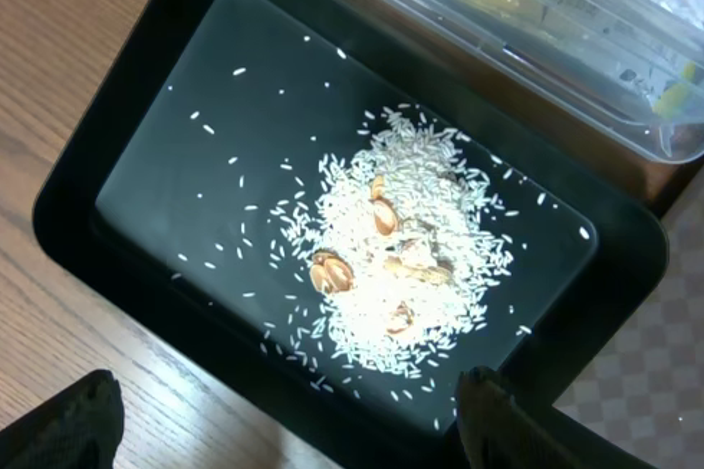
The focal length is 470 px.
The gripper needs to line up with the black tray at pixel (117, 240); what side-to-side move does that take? left 0.102 meters
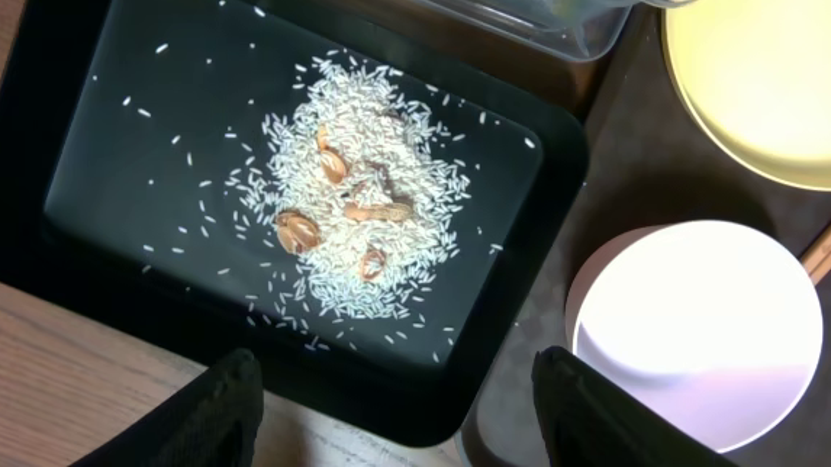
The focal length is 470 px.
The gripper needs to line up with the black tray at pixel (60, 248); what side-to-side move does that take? left 0.192 meters
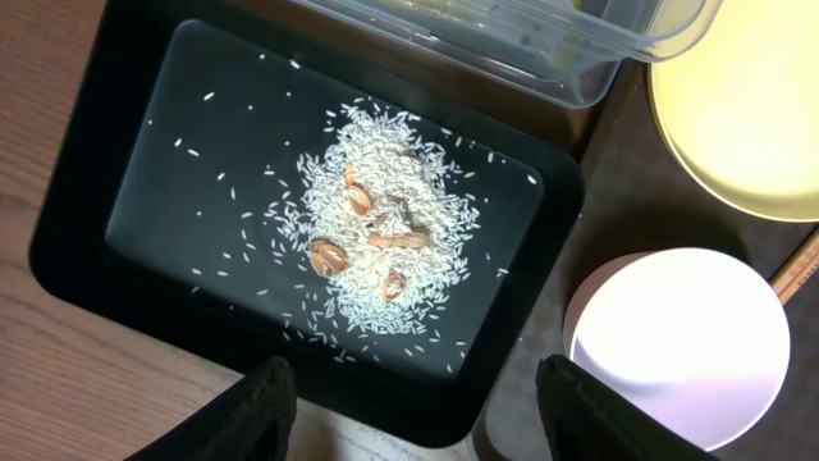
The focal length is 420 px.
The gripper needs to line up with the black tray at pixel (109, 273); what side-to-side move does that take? left 0.197 meters
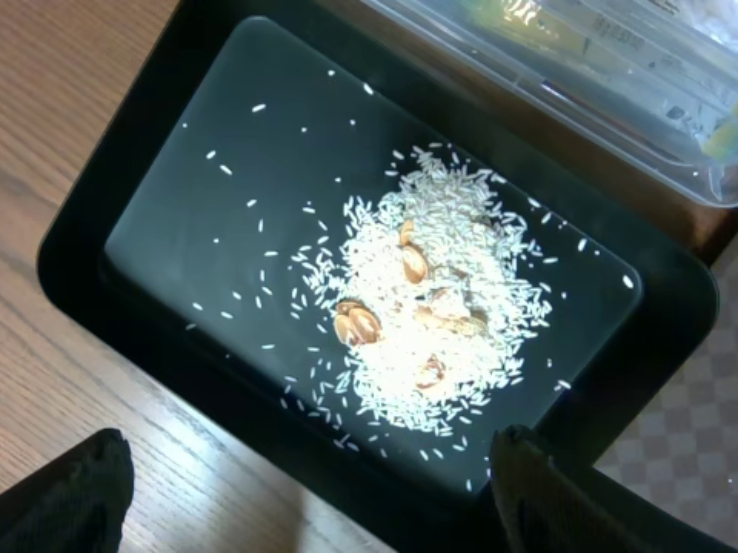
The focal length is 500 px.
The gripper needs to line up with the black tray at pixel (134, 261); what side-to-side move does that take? left 0.097 meters
